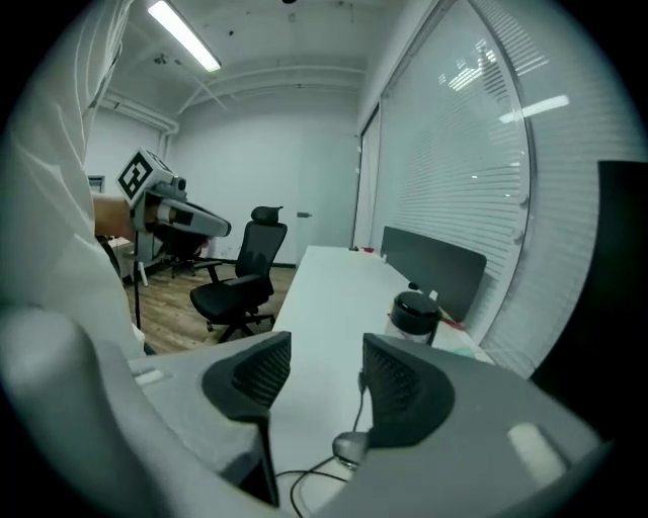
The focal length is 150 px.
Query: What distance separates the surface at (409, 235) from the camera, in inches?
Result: about 29.7 in
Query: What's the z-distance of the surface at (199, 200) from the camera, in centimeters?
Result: about 240.8 cm
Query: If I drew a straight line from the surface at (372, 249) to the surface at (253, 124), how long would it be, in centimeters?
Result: about 291.9 cm
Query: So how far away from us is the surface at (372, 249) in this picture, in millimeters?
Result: about 1344 mm
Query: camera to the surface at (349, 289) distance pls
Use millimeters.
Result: about 648 mm
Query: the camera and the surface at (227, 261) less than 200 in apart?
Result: yes
